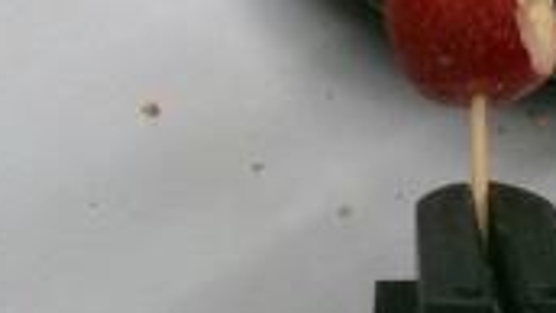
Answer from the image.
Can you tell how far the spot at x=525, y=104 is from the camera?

17.6 centimetres

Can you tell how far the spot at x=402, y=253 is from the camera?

15.2 centimetres

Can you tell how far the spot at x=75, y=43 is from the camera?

19.9 centimetres

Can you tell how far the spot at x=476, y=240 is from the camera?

8.5 centimetres

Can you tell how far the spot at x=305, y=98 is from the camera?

18.2 centimetres

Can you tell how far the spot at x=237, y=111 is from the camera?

18.1 centimetres

